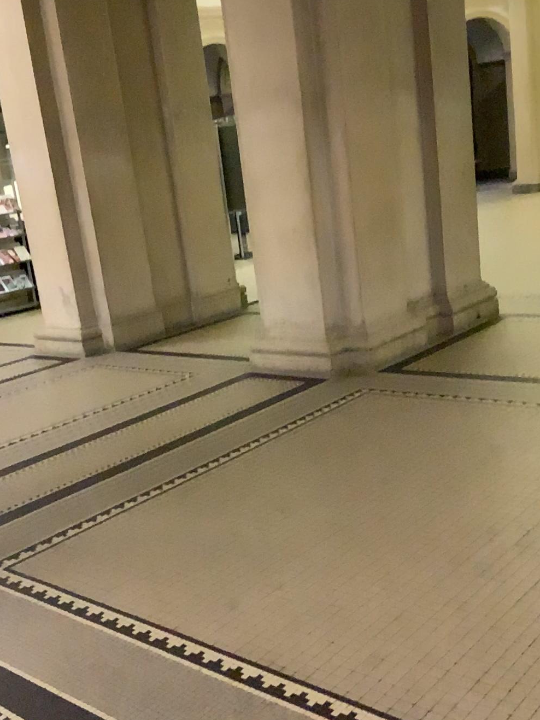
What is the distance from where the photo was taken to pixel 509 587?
2.74 m

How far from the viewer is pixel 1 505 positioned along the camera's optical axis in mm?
3984

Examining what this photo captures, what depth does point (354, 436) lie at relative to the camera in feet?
14.3

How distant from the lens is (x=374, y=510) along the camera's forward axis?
347 centimetres

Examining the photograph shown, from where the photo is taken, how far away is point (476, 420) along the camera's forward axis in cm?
441

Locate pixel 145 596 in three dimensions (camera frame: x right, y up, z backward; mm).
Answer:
(-433, -822, -2986)

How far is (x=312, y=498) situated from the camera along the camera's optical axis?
12.0 ft

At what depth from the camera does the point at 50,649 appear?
2683 mm

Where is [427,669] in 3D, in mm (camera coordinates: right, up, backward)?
(429, -843, -2360)

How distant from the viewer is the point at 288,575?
3.01 metres

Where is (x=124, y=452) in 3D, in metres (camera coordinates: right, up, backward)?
(-0.76, -0.49, -4.53)

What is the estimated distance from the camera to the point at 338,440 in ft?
14.2
